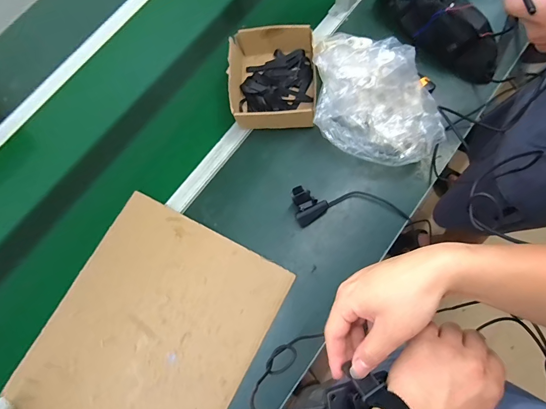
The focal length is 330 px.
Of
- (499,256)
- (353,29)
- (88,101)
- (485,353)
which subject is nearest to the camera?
(499,256)

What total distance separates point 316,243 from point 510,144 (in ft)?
1.367

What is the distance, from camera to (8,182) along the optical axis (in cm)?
116.1

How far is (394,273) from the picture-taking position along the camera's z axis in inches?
11.25

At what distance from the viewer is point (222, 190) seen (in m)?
0.728

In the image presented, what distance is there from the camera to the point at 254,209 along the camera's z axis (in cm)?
72.0

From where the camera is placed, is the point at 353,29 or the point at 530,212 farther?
the point at 353,29

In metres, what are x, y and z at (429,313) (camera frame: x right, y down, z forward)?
(0.132, 0.093, 0.271)

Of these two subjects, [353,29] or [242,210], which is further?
[353,29]

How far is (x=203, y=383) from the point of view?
65.0 centimetres

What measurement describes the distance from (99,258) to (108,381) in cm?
23.8

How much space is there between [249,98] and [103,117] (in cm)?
74.9

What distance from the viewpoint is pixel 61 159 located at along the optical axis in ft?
4.040

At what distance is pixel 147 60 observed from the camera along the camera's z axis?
1.249m

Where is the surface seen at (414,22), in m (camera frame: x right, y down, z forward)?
(0.334, -0.430, 0.758)

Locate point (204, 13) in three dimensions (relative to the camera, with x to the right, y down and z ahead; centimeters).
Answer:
(-22.9, -64.9, 116.5)

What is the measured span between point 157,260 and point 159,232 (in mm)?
58

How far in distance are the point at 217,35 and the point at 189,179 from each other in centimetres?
69.0

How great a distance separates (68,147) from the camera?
1233 mm

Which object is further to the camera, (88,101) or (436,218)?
(88,101)

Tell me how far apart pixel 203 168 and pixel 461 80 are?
640mm

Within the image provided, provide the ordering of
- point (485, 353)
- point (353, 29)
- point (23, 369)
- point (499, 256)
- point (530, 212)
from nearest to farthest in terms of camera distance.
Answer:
point (499, 256), point (485, 353), point (530, 212), point (23, 369), point (353, 29)

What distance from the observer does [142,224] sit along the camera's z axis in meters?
0.740
